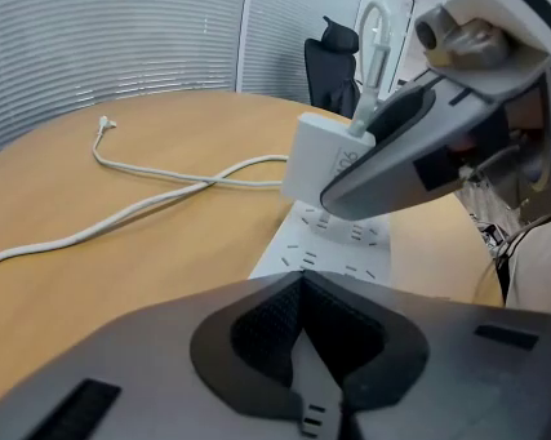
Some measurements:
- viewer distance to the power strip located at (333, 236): 138 mm.
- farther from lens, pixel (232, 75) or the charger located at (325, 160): Pixel (232, 75).
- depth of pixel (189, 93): 582 mm.
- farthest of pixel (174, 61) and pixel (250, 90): Pixel (250, 90).
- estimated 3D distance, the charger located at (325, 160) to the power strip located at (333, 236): 57 mm.
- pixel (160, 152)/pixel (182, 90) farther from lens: Pixel (182, 90).
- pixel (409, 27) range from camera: 1593 mm.
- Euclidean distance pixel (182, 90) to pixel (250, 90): 366 mm.
